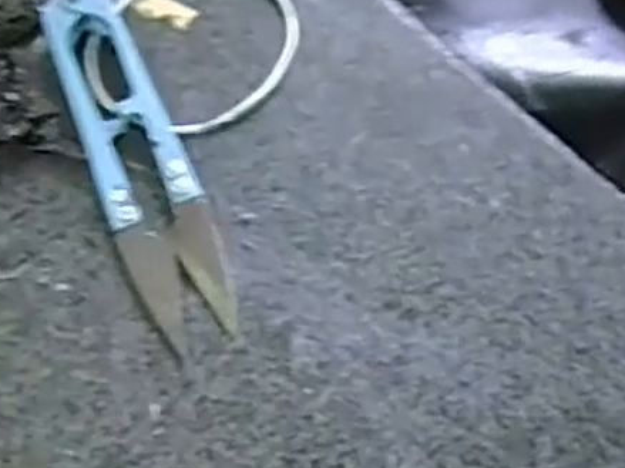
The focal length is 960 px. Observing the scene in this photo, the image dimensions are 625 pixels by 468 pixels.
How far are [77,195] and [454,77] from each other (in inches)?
3.98

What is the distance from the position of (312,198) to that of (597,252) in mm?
69

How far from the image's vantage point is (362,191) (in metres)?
0.238

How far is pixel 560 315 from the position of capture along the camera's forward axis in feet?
0.730

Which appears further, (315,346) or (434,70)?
(434,70)

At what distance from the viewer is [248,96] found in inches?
9.87

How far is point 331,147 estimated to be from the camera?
0.799ft

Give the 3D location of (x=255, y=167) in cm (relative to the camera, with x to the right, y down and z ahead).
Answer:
(-1.4, -1.7, 24.1)

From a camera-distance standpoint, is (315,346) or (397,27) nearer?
(315,346)

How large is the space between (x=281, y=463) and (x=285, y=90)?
0.318ft

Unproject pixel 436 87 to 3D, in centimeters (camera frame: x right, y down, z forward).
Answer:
(3.2, -3.8, 25.0)

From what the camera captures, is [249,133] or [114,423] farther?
[249,133]

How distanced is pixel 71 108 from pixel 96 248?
0.037 meters

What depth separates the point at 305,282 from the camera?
228mm

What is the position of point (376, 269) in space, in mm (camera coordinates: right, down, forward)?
(15, 8, 229)

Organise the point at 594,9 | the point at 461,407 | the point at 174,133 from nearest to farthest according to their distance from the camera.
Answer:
the point at 461,407 < the point at 174,133 < the point at 594,9

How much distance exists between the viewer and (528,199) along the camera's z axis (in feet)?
0.773

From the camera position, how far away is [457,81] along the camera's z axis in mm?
250

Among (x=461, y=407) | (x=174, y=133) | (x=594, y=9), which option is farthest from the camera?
(x=594, y=9)

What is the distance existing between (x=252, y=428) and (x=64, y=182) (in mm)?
80

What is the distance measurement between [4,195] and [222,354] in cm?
7.1

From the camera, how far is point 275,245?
231 mm

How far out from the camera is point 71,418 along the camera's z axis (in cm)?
21.6
